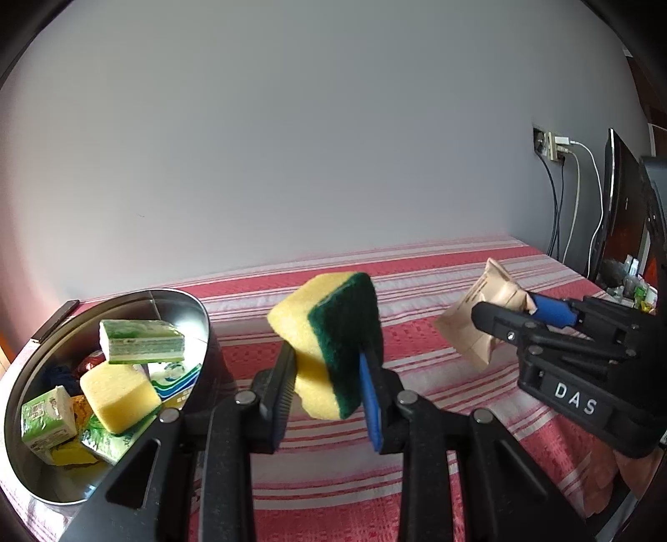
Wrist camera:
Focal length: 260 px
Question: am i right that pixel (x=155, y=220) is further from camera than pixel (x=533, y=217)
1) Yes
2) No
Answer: 2) No

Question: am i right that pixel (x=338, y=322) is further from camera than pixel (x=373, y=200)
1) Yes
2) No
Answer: 2) No

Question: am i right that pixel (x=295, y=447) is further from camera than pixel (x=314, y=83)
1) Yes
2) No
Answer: 2) No

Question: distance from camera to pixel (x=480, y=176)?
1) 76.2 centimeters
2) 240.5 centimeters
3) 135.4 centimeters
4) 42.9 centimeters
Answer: 4) 42.9 centimeters

